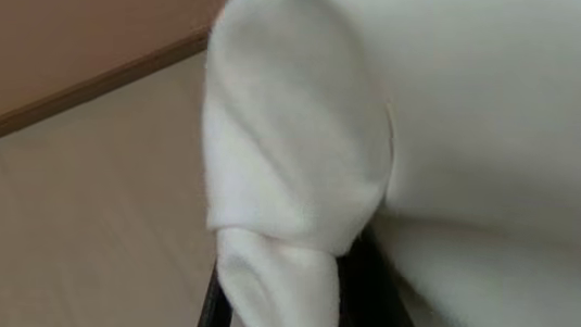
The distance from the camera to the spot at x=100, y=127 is 5 feet.
